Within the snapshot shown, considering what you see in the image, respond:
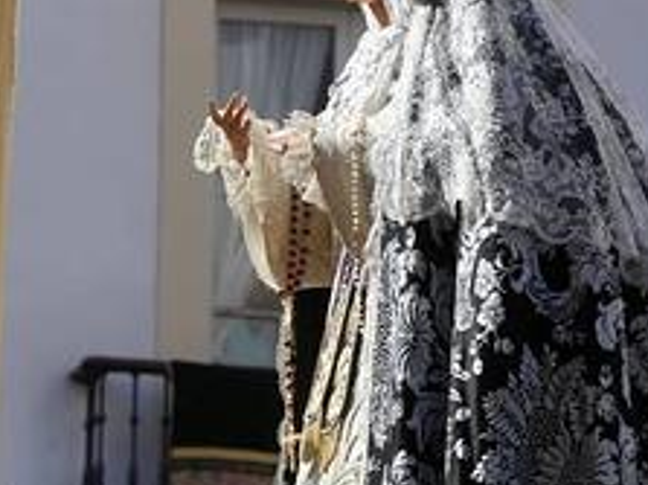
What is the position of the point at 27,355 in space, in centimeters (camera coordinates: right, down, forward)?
(-68, 26, 1938)

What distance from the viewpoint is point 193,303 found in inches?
764

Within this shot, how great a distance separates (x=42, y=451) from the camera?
19304 mm

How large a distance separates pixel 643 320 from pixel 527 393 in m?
0.28

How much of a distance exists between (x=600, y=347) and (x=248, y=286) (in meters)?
8.23

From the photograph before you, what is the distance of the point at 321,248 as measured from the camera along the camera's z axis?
1192cm

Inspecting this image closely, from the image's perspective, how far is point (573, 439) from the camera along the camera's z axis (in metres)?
11.2

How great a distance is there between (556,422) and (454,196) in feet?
1.21

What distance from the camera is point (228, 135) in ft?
38.6

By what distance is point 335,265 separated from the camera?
469 inches

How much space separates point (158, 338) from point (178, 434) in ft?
1.13

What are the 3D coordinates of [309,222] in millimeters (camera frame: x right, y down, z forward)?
(-20, -28, 11899)

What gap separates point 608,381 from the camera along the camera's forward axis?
445 inches

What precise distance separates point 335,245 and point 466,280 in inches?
23.6

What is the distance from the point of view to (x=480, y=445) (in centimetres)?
1120

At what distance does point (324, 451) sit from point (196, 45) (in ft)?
26.0

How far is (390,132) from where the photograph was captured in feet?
37.9

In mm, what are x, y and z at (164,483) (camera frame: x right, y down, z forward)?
(-362, 546, 19256)
